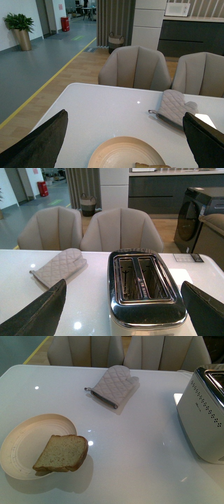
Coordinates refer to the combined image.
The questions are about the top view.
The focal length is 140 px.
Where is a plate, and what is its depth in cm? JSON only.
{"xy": [119, 154], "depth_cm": 45.3}
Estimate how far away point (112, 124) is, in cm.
56.6
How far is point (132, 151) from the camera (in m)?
0.461
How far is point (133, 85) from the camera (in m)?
0.979
